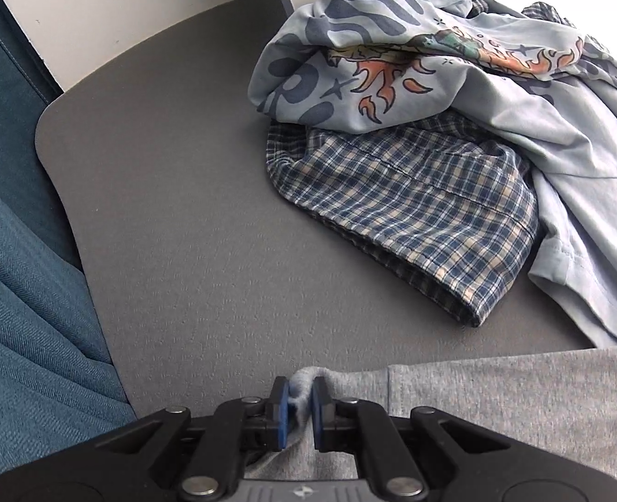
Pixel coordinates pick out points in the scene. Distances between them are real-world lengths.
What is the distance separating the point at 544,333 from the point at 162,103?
14.72 inches

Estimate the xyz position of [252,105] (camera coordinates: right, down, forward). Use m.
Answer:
(-0.051, -0.138, 0.304)

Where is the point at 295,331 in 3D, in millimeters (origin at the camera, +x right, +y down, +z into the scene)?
(-7, 42, 180)

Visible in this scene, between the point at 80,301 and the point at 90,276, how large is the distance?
41 millimetres

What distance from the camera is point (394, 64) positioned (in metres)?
0.199

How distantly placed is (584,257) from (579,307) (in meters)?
0.028

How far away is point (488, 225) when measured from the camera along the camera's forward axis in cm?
16.5

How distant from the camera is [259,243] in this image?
21.6cm

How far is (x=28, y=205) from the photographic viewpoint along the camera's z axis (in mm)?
231

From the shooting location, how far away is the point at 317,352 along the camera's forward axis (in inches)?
6.74

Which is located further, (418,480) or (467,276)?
(467,276)

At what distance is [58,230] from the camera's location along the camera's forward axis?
260 millimetres

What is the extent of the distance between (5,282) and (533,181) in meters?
0.305

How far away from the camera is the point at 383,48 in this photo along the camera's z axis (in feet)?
0.666

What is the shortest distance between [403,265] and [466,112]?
10.8cm

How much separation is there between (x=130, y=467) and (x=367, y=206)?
0.589ft

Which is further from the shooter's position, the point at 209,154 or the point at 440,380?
the point at 209,154

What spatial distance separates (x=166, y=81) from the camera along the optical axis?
0.308 metres

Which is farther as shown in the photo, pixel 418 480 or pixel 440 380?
pixel 440 380

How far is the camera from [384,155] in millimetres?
211

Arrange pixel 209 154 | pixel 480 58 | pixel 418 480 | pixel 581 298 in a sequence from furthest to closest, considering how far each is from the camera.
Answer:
pixel 209 154, pixel 480 58, pixel 581 298, pixel 418 480

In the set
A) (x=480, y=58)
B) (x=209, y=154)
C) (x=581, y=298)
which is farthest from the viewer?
(x=209, y=154)

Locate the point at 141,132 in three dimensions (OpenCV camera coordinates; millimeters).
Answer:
(-167, -126, 311)
